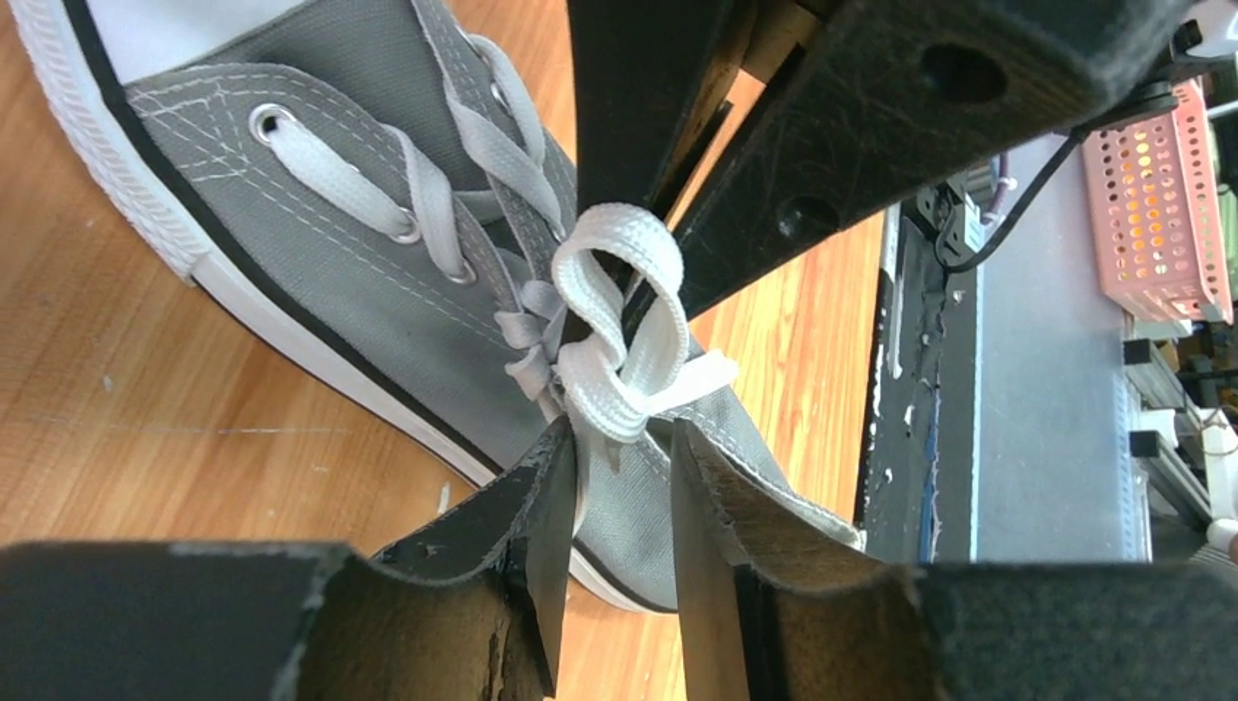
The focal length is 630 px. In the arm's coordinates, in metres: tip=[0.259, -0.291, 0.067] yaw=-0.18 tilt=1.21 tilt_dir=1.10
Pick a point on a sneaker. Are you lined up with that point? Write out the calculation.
Sneaker: at (316, 146)
Where the gripper would land if lowered vertically: (505, 445)
Error right in the picture ≈ -0.071 m
Error up in the picture ≈ 0.054 m
Picture right, in the arm's axes = (cos(yaw), sin(yaw)) = (cos(-0.18), sin(-0.18)) = (0.984, -0.179)
Picture up, in the arm's axes = (-sin(yaw), cos(yaw)) = (0.179, 0.984)
Move = error right × picture right + error up × picture up = -0.071 × (0.984, -0.179) + 0.054 × (0.179, 0.984) = (-0.060, 0.066) m
Goal = tip + move = (0.259, -0.291) + (-0.060, 0.066) = (0.199, -0.225) m
Length of the move = √((-0.060)² + 0.066²) = 0.089 m
Lined up (within 0.02 m)? 0.089 ≥ 0.02, so no
